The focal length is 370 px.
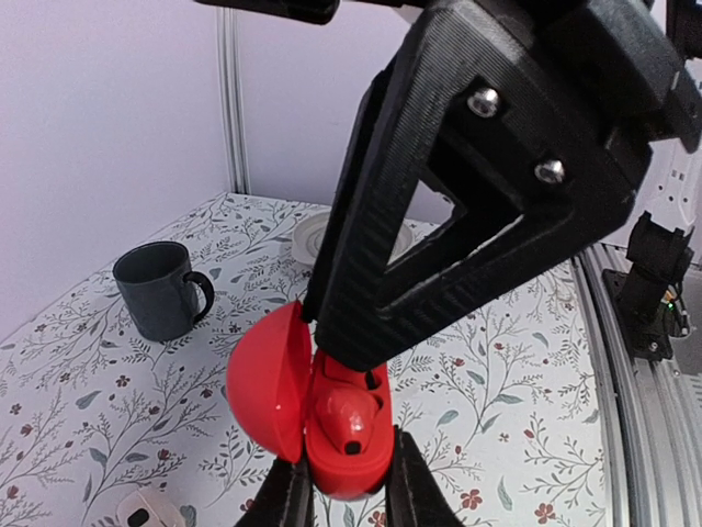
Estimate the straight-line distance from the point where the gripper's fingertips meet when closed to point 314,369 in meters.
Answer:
0.03

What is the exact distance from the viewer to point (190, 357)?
1.215ft

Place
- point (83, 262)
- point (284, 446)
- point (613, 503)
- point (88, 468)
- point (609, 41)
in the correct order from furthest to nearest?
point (83, 262)
point (88, 468)
point (613, 503)
point (284, 446)
point (609, 41)

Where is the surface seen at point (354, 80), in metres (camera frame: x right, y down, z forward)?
(0.013, -0.325, 0.631)

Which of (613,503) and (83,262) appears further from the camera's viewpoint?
(83,262)

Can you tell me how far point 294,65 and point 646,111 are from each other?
71.0 centimetres

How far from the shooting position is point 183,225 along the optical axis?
25.59 inches

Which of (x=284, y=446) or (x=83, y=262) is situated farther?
(x=83, y=262)

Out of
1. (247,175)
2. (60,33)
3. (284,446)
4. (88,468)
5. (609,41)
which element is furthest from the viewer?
(247,175)

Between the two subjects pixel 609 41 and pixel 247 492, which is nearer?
pixel 609 41

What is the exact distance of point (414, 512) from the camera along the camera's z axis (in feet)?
0.20

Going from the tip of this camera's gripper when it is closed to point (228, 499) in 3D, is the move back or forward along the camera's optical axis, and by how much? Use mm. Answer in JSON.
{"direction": "forward", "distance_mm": 145}

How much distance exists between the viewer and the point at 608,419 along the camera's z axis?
285 mm

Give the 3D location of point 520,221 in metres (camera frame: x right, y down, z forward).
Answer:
(0.040, -0.009, 0.080)

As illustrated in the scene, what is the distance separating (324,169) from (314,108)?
127 mm

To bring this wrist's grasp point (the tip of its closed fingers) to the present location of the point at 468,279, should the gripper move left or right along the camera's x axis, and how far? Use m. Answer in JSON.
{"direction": "right", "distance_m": 0.026}

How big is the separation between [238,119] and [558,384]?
29.55 inches

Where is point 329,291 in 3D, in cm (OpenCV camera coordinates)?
(-0.4, 0.7, 7.9)

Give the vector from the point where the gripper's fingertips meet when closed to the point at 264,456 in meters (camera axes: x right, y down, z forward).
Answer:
(-0.069, 0.112, 0.183)

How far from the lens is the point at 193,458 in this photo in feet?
0.88

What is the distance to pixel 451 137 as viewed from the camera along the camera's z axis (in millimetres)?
78

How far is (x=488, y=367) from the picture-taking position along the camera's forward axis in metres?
0.36

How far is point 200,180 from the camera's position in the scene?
0.71 metres

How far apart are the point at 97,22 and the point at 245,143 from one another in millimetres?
426

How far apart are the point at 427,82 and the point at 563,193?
3.7cm

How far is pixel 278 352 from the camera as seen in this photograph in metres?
0.08

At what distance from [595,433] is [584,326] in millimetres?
168
